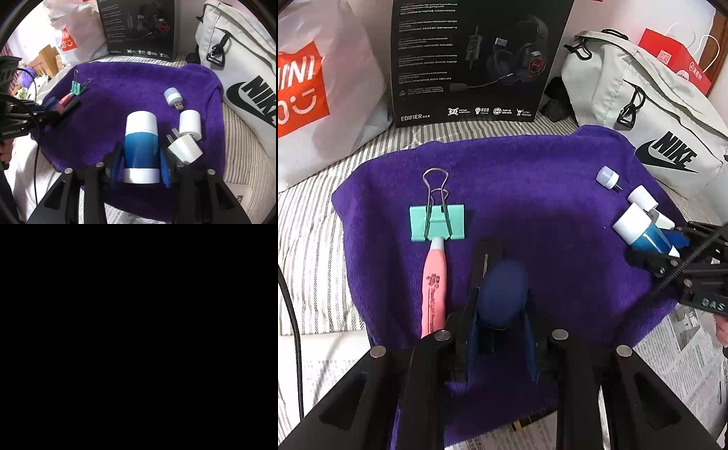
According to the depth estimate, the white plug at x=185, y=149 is 0.092 m from the camera.
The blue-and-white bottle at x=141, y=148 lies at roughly 0.091 m from the camera.
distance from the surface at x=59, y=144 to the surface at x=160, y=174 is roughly 0.166 m
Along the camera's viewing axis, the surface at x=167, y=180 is 0.064 m out.
